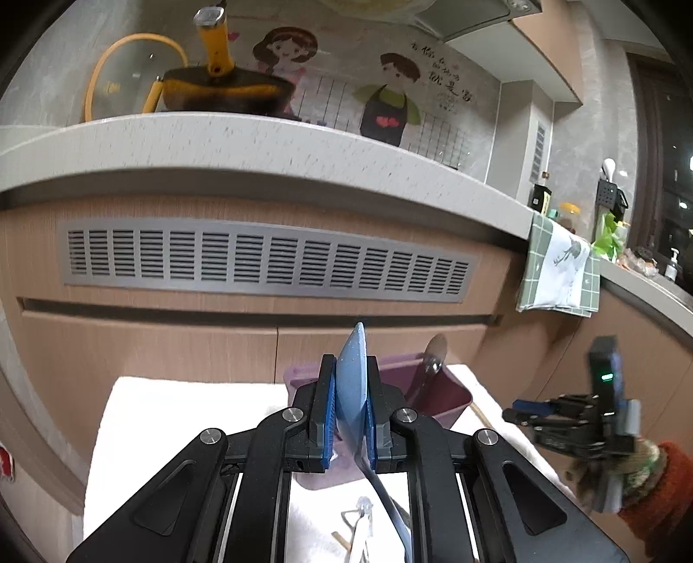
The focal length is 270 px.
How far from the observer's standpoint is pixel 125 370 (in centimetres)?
26.3

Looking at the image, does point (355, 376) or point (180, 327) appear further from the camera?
point (180, 327)

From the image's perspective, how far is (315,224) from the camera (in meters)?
0.282

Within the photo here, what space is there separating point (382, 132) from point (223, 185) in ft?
2.438

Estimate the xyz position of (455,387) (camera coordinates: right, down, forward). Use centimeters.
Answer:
(12.4, 10.9, 27.4)

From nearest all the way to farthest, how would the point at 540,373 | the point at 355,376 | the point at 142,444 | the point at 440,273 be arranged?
the point at 355,376
the point at 142,444
the point at 440,273
the point at 540,373

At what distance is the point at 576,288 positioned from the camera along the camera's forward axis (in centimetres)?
52.7

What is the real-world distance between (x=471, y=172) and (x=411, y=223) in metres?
0.877

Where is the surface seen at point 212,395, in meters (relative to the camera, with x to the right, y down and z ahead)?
(-0.178, 0.134, 0.299)

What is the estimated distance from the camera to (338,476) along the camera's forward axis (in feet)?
0.708

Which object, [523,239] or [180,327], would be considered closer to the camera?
[180,327]

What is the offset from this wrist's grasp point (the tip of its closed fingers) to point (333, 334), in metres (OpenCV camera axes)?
(-0.019, 0.022, 0.223)

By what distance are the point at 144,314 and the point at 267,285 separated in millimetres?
169

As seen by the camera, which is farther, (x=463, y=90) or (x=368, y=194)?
(x=463, y=90)

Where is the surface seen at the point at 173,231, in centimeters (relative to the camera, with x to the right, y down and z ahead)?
(-18.1, -6.4, 22.8)

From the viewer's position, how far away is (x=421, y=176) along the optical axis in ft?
0.888

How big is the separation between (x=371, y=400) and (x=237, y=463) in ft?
0.157

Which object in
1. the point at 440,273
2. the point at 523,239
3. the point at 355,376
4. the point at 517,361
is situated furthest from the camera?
the point at 517,361

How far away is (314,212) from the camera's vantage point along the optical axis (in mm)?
277

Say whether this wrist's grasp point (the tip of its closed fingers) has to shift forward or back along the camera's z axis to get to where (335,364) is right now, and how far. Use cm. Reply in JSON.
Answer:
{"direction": "back", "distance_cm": 2.0}

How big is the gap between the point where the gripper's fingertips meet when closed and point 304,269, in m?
0.185

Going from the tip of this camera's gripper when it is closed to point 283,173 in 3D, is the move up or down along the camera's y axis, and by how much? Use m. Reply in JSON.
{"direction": "up", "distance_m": 0.146}

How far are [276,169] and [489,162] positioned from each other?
1.114 m

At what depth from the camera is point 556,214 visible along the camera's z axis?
0.791 m

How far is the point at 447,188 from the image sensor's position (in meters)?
0.288

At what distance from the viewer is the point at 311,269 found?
0.301m

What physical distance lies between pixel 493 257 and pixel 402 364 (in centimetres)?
25.8
